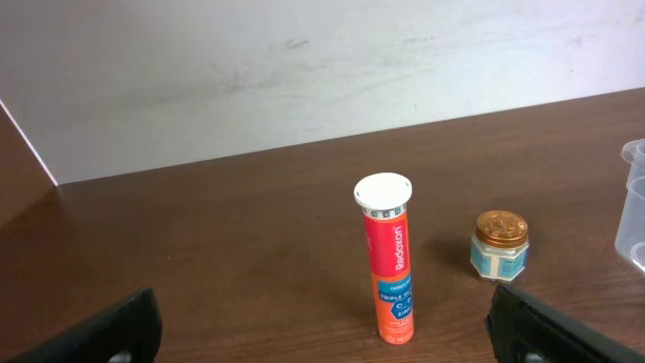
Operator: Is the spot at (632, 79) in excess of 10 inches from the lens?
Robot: yes
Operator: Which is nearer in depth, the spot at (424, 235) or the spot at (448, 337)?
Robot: the spot at (448, 337)
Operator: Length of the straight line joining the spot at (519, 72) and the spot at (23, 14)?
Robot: 31.9 inches
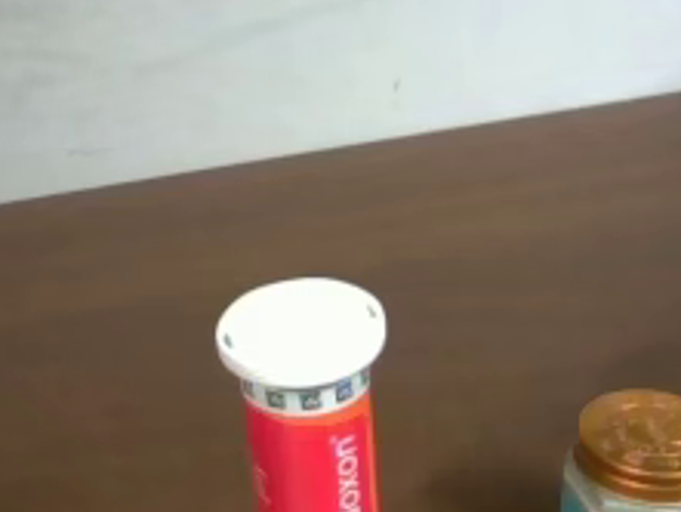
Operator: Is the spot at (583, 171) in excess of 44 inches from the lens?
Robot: no
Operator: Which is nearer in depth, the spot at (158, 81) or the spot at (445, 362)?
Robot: the spot at (445, 362)
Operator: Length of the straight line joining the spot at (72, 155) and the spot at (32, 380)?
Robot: 8.5 inches
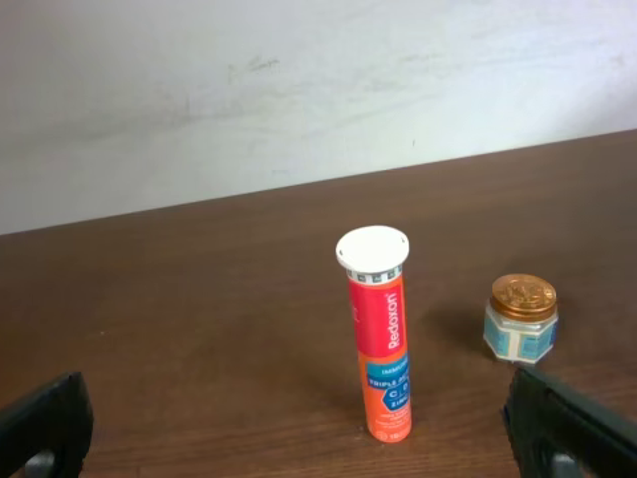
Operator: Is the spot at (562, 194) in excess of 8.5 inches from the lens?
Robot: yes
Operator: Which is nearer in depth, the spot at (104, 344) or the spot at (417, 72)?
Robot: the spot at (104, 344)
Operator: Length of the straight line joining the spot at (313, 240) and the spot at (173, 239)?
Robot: 7.5 inches
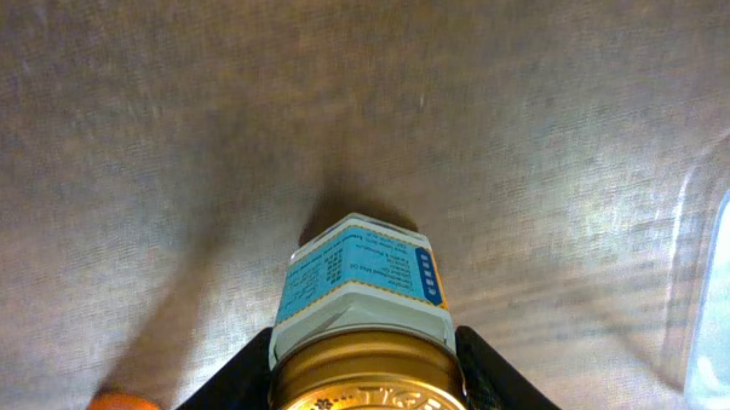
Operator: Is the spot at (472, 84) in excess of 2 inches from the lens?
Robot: yes
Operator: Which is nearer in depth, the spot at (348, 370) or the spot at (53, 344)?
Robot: the spot at (348, 370)
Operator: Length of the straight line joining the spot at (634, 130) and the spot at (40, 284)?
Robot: 7.0 inches
